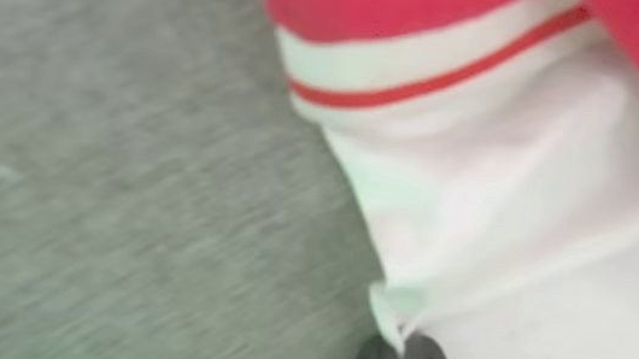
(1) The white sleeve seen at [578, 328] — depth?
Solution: Roughly 98 mm
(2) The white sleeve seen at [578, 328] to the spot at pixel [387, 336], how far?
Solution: Roughly 36 mm
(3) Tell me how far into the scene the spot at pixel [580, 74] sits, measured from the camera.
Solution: Roughly 96 mm
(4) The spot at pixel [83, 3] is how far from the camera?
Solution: Roughly 90 mm
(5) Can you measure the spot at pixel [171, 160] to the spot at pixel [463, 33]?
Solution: Roughly 46 mm
